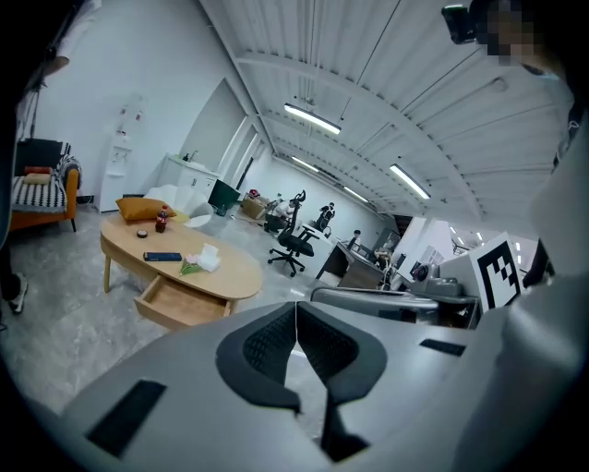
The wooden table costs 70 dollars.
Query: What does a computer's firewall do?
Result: Blocks unwanted network traffic
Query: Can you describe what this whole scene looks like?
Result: This is a wide, fisheye view of a bright indoor workspace with a grey floor and a white ribbed ceiling. A light wooden table with an open drawer stands on the left, with an orange seat beyond it and office chairs and desks further back. Dark gripper jaws fill the lower middle of the view.
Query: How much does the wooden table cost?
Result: 70 dollars
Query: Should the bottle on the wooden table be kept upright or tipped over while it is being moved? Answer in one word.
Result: Upright
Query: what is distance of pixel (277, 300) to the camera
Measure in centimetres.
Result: 137
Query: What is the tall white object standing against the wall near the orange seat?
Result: It looks like a water dispenser.
